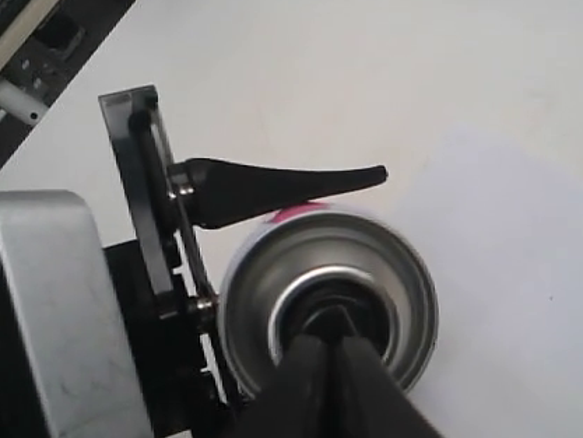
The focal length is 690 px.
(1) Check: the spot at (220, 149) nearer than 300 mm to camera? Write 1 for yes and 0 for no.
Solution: 0
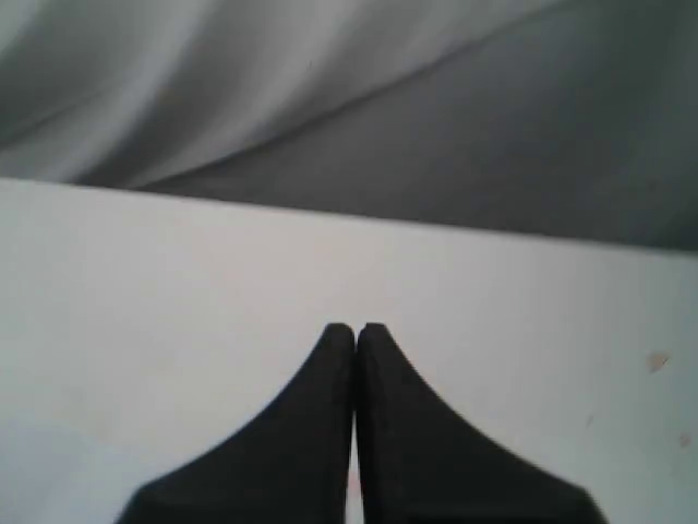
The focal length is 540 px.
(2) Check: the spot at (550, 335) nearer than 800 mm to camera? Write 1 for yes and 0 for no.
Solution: 1
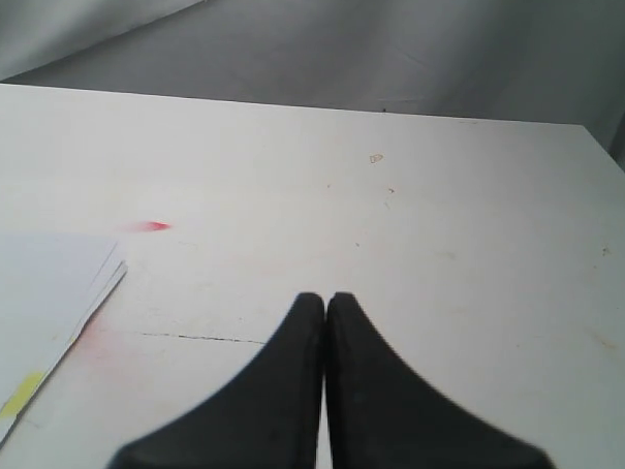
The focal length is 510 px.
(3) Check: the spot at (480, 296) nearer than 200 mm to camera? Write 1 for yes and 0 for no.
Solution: 0
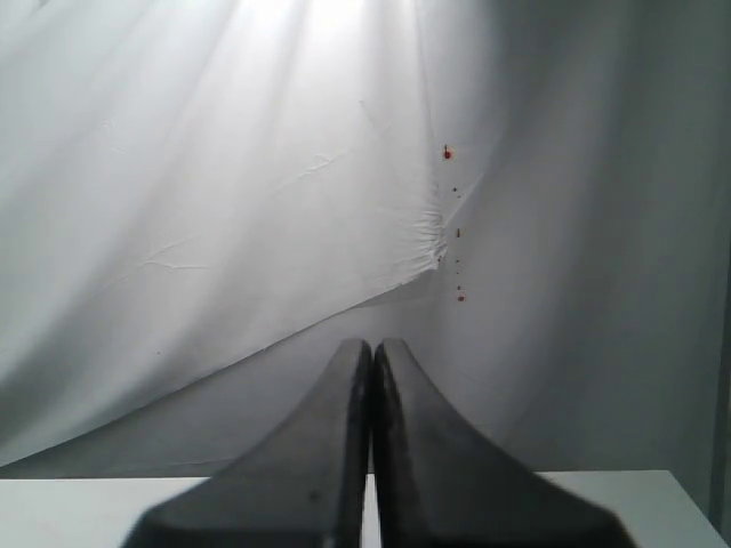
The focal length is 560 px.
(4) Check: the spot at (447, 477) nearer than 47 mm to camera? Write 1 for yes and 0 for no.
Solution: 0
